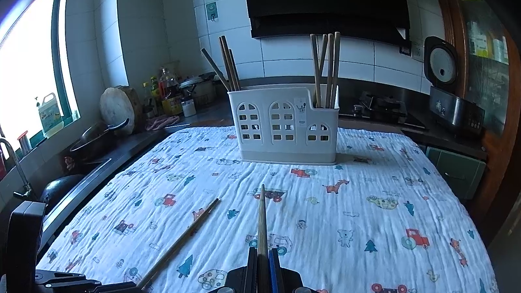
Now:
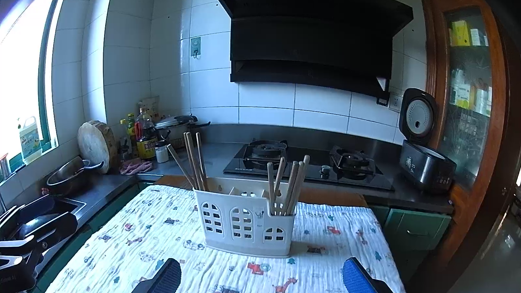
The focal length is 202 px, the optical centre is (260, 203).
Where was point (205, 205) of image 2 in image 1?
[242, 107]
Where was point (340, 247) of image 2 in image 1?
[387, 159]
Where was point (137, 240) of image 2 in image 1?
[165, 168]
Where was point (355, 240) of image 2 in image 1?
[400, 156]
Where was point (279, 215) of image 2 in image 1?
[323, 107]
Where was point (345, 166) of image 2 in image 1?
[376, 107]
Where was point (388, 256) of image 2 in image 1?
[436, 173]
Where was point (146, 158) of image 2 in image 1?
[172, 114]
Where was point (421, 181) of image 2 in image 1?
[453, 123]
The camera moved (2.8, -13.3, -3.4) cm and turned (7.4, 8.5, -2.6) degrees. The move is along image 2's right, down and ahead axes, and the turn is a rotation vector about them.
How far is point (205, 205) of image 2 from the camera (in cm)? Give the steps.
In image 1: (242, 107)
Lens distortion: too large to triangulate
Estimated depth: about 37.4 cm
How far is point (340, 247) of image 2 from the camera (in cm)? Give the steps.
In image 1: (387, 159)
Lens distortion: too large to triangulate
Estimated depth: about 43.3 cm
